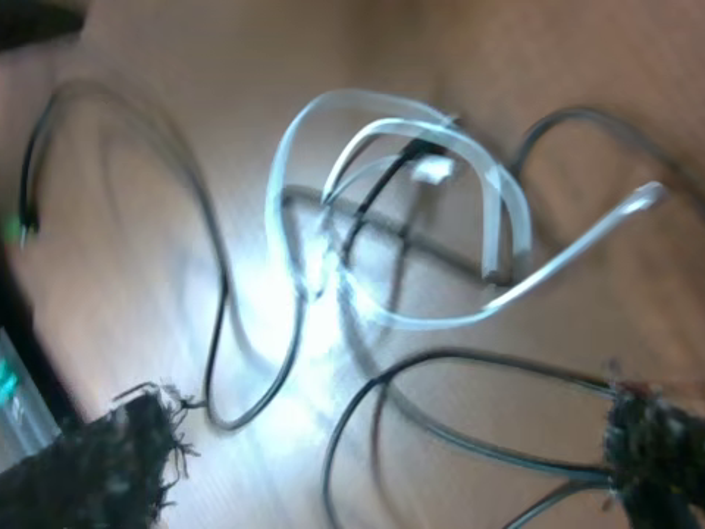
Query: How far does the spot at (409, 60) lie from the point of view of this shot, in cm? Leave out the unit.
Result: 27.1
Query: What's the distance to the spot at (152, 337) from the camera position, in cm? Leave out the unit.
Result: 36.3
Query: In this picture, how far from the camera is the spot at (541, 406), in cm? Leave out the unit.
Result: 26.3
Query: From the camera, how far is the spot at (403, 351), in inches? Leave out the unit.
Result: 11.4
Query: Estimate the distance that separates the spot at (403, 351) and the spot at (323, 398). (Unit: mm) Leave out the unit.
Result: 65
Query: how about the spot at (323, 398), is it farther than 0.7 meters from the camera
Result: No.
